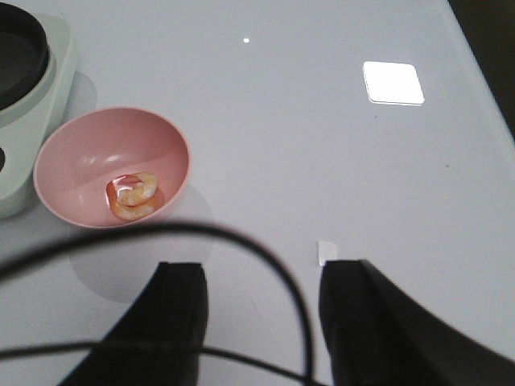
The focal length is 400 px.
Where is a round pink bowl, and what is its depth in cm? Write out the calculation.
Position in the image: (106, 144)
Endpoints: (100, 109), (123, 225)
Apparent size = sqrt((123 - 100)**2 + (225 - 109)**2) = 118 px
Actual size ~ 11.5 cm
Distance from the camera = focal length * actual size / apparent size = 400 * 11.5 / 118 = 39.0 cm
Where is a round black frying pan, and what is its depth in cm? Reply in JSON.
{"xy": [24, 47], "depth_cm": 42.7}
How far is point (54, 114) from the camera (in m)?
0.389
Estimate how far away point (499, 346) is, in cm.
35.6
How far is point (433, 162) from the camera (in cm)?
46.6
